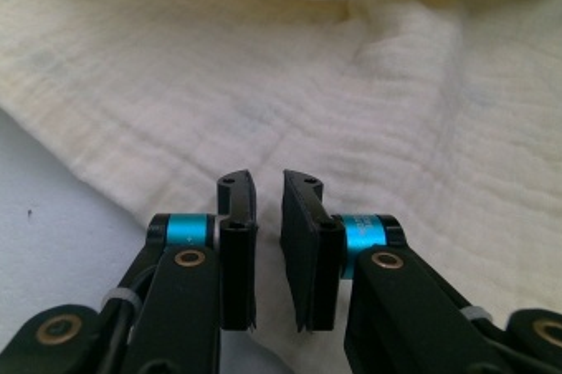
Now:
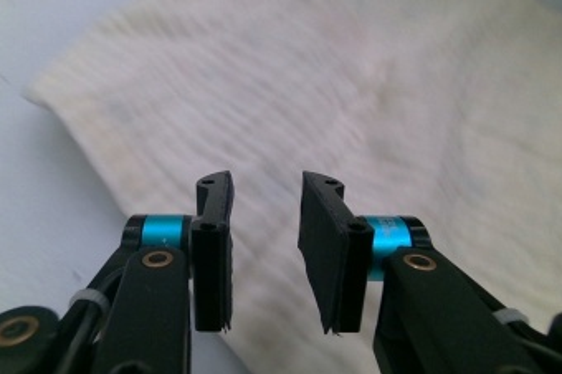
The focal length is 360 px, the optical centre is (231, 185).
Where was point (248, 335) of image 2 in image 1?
hidden
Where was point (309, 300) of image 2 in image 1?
hidden
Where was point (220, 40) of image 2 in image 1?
out of view
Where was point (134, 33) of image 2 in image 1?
out of view
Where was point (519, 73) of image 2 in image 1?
out of view
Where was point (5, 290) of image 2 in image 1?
out of view
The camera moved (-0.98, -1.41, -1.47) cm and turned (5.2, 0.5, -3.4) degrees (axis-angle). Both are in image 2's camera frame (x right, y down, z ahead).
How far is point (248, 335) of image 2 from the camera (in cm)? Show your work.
Same point in image 1: hidden, so can't triangulate
Depth ≈ 12.0 cm
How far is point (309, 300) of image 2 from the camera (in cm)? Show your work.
Same point in image 1: hidden, so can't triangulate
Depth ≈ 12.7 cm
